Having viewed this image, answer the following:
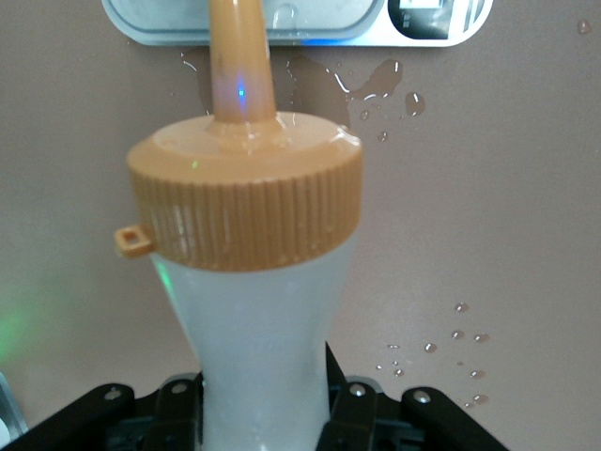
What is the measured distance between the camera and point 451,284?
11.26 inches

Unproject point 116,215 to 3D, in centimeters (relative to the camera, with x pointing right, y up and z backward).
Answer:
(-15.2, 0.9, -29.6)

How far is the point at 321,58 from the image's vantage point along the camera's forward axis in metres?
0.222

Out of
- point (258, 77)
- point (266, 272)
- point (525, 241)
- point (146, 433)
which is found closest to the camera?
point (146, 433)

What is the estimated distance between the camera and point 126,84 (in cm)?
24.5

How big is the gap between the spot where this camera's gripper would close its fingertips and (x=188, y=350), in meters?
0.234

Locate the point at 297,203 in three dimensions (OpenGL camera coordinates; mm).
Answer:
(-2, 10, -159)

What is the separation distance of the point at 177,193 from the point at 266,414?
0.085m

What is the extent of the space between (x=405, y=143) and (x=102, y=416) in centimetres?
21.5

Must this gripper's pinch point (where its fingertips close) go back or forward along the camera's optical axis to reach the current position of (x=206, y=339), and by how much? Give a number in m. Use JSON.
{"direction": "back", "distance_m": 0.035}

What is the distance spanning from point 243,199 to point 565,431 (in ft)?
1.342

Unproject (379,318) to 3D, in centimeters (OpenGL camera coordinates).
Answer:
(6.6, -7.8, -31.1)

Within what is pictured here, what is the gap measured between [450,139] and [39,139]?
297mm

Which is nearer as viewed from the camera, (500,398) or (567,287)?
(567,287)

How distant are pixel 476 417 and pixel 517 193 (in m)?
0.239

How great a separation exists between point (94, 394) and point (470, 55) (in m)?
0.243

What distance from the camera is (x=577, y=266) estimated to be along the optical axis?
0.265 metres

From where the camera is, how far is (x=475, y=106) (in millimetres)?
224

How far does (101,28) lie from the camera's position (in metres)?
0.230

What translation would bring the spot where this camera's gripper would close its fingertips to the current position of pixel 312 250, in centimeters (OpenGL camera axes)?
(1.8, 4.1, -12.6)

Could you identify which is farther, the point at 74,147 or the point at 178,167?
the point at 74,147

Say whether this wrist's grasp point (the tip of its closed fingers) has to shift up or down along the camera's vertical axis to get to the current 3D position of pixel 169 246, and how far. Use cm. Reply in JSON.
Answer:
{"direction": "up", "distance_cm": 5.3}

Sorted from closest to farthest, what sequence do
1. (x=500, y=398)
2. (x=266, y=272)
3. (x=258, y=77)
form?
(x=266, y=272)
(x=258, y=77)
(x=500, y=398)

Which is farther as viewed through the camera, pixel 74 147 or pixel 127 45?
pixel 74 147

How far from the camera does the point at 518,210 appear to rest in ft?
0.825

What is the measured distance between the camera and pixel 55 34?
23.5 cm

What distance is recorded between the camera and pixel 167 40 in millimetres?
195
